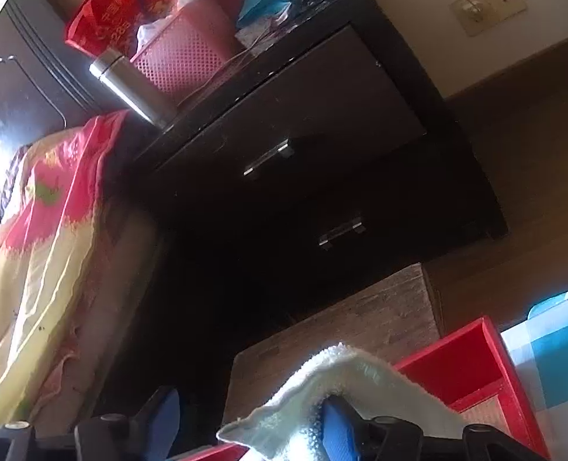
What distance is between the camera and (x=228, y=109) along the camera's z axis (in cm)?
64.9

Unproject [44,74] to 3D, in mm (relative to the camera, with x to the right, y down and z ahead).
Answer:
(-582, -416, 925)

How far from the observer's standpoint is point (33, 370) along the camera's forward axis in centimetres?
48.3

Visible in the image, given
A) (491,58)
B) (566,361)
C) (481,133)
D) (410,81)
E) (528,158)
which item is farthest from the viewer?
(481,133)

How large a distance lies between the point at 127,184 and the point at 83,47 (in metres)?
0.370

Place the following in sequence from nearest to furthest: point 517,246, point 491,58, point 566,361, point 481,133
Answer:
point 566,361, point 517,246, point 491,58, point 481,133

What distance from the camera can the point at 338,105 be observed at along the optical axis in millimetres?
615

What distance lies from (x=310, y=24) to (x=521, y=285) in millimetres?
501

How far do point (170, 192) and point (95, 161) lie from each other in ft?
0.520

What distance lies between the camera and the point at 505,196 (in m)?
0.781

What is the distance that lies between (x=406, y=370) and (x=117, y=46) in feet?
3.055

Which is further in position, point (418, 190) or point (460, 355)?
point (418, 190)

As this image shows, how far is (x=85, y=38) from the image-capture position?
83.4cm

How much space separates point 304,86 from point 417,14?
0.476 m

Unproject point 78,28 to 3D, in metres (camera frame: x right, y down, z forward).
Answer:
(-0.436, -0.469, 0.817)

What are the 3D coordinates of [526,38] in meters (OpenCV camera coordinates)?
(0.570, -0.472, 0.839)

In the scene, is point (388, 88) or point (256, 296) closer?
point (388, 88)

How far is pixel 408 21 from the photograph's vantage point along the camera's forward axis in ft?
2.889

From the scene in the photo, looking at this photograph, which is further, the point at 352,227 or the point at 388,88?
the point at 352,227

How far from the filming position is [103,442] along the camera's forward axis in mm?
74

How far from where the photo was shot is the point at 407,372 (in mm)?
263

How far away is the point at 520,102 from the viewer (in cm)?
92.0

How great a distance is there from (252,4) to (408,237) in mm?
530
